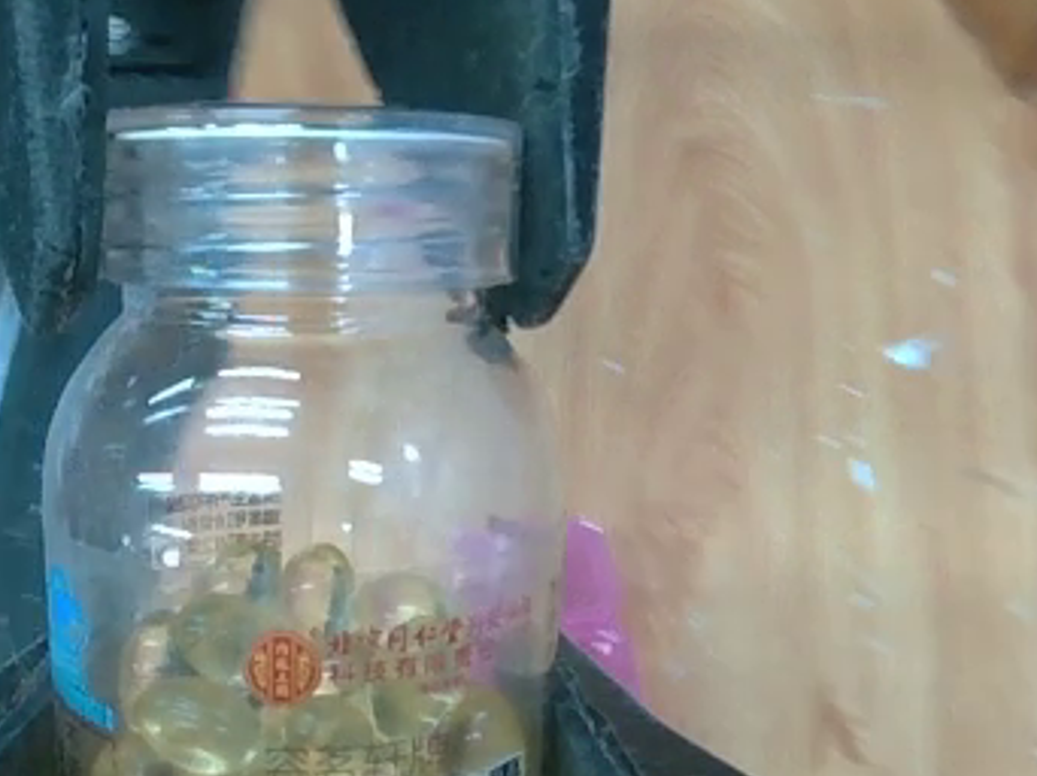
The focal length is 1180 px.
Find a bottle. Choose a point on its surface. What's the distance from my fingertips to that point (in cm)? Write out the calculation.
Where the fingertips would meet: pixel (312, 657), depth ≈ 14.9 cm
Bottle: pixel (301, 492), depth ≈ 9.9 cm
Ahead = object depth - fingertip depth = 9.9 - 14.9 = -5.0 cm
Right of the fingertips ≈ 0.1 cm
Down from the fingertips ≈ -2.0 cm
Total distance = √(ahead² + right² + down²) = √((-5.0)² + 0.1² + (-2.0)²) = 5.4 cm
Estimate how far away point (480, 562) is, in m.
0.10
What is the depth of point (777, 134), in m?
0.38
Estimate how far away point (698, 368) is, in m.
0.36
